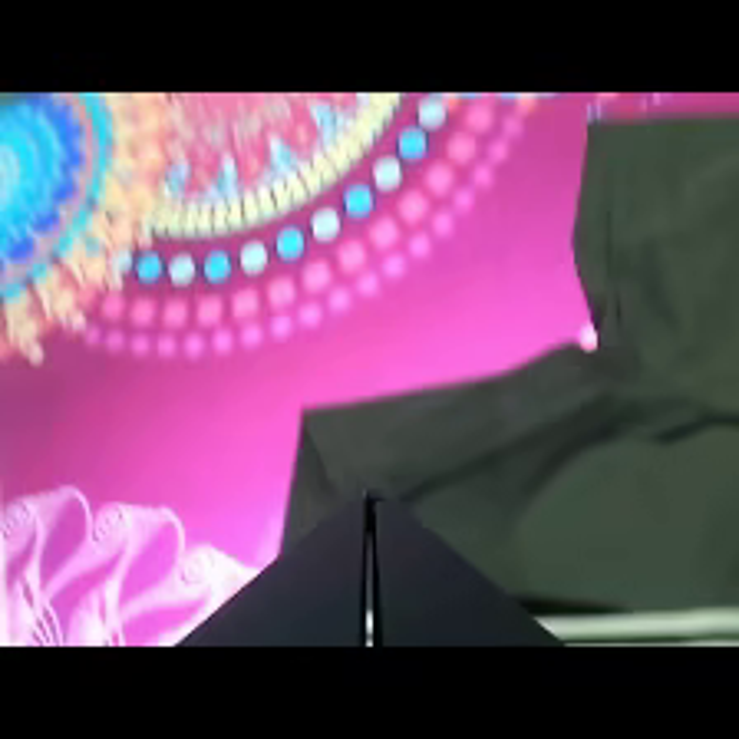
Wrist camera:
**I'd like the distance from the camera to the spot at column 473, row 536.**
49.9 cm.

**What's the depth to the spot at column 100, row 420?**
64.8 cm.

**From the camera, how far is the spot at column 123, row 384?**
65.3 cm.

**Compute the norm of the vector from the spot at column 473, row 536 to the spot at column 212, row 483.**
20.2 cm.

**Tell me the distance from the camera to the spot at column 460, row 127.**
62.1 cm.

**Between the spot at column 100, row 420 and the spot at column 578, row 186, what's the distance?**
41.3 cm.

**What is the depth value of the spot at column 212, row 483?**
58.9 cm.

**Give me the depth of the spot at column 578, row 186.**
56.5 cm.

